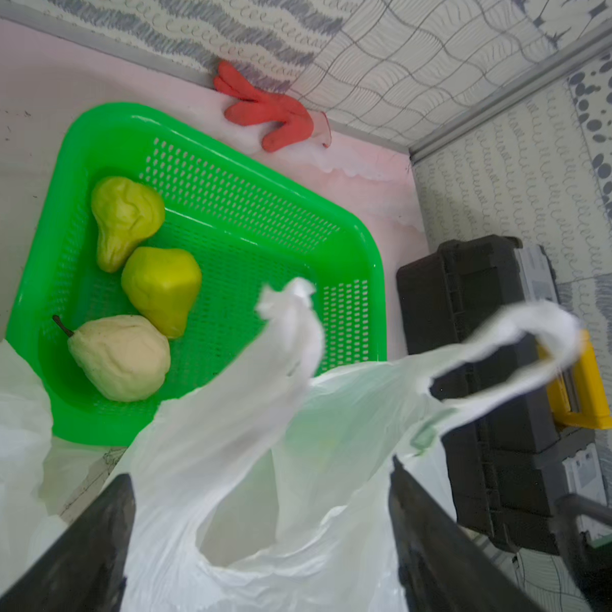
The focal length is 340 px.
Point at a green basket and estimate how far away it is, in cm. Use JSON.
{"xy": [260, 232], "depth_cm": 44.1}
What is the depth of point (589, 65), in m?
0.559
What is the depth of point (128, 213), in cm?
30.8
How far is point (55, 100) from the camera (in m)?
0.357
